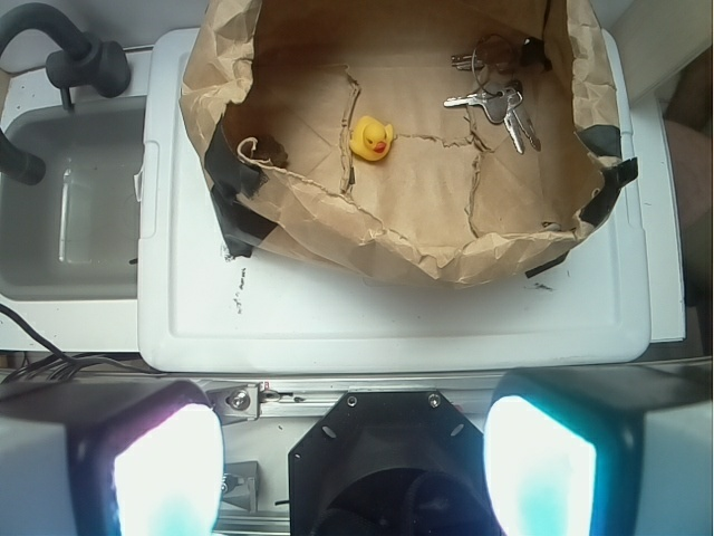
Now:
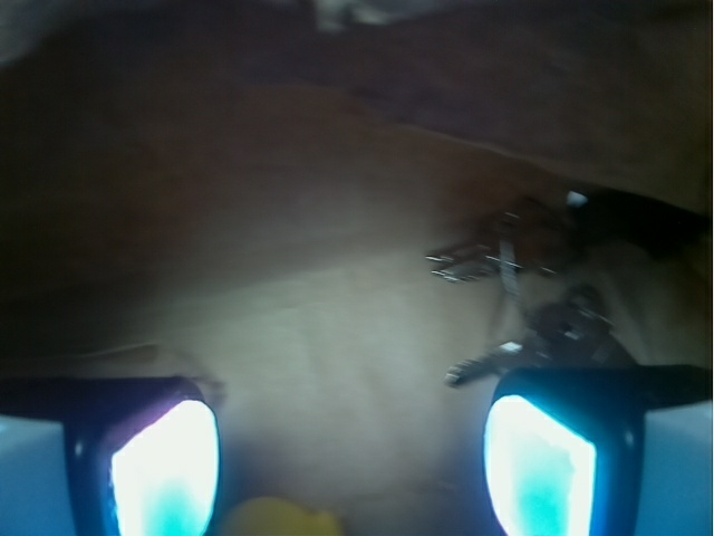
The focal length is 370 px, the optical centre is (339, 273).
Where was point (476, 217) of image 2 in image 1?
[476, 41]
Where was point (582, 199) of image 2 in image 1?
[527, 41]
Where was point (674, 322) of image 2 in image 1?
[550, 100]
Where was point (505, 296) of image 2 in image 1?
[480, 78]
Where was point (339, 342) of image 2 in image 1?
[406, 83]
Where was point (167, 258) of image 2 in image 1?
[347, 37]
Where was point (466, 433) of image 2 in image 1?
[446, 125]
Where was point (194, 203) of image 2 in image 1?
[363, 15]
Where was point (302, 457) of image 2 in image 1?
[384, 118]
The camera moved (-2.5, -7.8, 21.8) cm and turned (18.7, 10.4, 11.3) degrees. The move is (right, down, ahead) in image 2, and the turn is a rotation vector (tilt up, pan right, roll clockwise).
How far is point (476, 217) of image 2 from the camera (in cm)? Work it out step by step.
In image 1: (476, 41)
Lens distortion: too large to triangulate
Depth ≈ 13.1 cm
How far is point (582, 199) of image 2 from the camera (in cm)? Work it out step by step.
In image 1: (527, 41)
Lens distortion: too large to triangulate
Depth ≈ 13.0 cm
